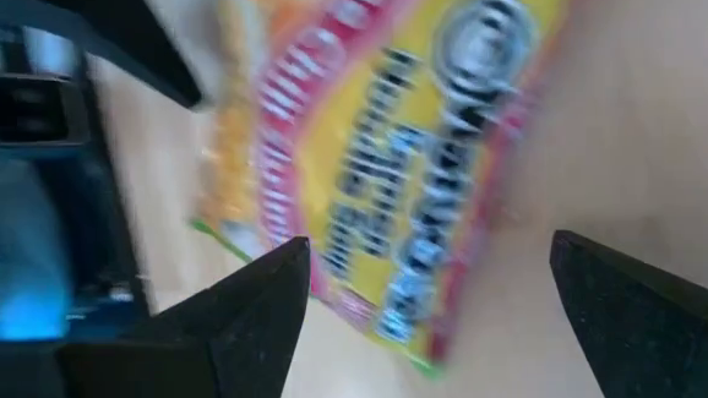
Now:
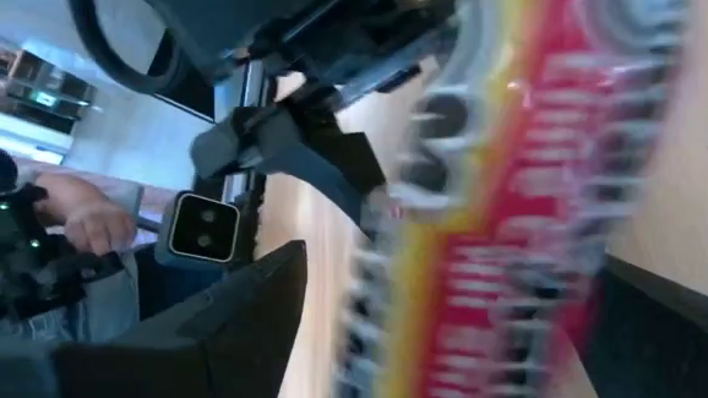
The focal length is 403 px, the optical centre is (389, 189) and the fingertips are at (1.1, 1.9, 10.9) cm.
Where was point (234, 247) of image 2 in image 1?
[70, 124]
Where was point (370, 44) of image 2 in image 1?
out of view
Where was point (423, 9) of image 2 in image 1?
out of view
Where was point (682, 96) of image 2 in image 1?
out of view
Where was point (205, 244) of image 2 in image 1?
[35, 128]
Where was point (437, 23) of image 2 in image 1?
out of view
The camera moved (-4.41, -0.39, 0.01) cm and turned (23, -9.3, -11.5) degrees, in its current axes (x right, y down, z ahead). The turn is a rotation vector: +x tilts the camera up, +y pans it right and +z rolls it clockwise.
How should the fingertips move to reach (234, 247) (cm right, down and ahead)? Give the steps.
In image 1: (70, 124)
Lens distortion: small
With the camera's turn undone = (70, 124) rotated by (-23, 9.3, 11.5) degrees = (169, 235)
Disparity in x = 169 − 234 = -65 px
Pixels from centre = 169 − 389 = -220 px
Depth = (focal length × move right − pixels from centre × move ahead) / disparity = (403 × (-4.41) − (-220) × 0.01) / (-65) = (-1777.23 − (-2.2)) / (-65) = -1775.03 / (-65) = 27.3 cm
Right of the camera = (x − centre x) × depth / focal length = (234 − 389) × 27.3 / 403 = -10.5 cm
Down from the camera = (y − centre y) × depth / focal length = (247 − 189) × 27.3 / 403 = 3.9 cm
From the fingertips = (right, down, depth) − fingertips = (-10.5, 3.9, 27.3) − (1.1, 1.9, 10.9) = (-11.6, 2.0, 16.4) cm
If I closed now, would that point be between the fingertips? no
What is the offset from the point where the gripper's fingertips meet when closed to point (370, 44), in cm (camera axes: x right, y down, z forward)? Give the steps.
In image 1: out of view, so can't triangulate
Depth by eye ≈ 14.2 cm
Right of the camera = (x − centre x) × depth / focal length = (370 − 389) × 14.2 / 403 = -0.7 cm
Down from the camera = (y − centre y) × depth / focal length = (44 − 189) × 14.2 / 403 = -5.1 cm
From the fingertips = (right, down, depth) − fingertips = (-0.7, -5.1, 14.2) − (1.1, 1.9, 10.9) = (-1.8, -7.0, 3.3) cm
If I closed now, would that point be between the fingertips? no
